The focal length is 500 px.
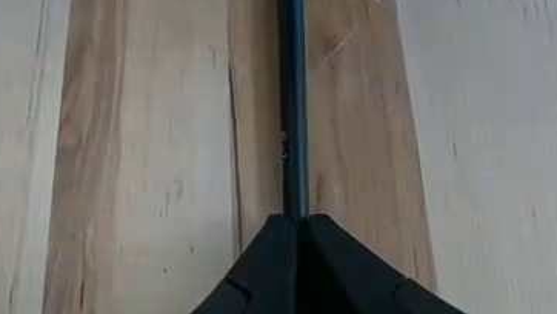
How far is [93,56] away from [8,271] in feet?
0.13

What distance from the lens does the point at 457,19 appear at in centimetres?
8.4

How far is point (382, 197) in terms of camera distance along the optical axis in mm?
80

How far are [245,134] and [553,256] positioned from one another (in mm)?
49

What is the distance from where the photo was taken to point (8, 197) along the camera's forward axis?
0.08 meters

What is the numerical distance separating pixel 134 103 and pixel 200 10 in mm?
20

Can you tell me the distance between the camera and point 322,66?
0.274ft

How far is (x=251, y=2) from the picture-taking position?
0.284 ft

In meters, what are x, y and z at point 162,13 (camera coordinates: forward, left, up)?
(0.086, 0.020, 0.025)

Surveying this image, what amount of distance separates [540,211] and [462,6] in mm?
35

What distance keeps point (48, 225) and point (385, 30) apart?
2.57 inches

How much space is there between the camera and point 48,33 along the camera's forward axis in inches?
3.48

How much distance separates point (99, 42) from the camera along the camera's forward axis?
0.280 ft

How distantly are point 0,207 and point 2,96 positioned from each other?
20 mm

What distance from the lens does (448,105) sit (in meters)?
0.08

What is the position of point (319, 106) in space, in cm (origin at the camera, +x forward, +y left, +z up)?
(8.2, -0.7, 0.8)

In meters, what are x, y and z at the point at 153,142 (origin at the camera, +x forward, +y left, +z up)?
(0.081, 0.021, 0.002)

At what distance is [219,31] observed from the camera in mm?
85
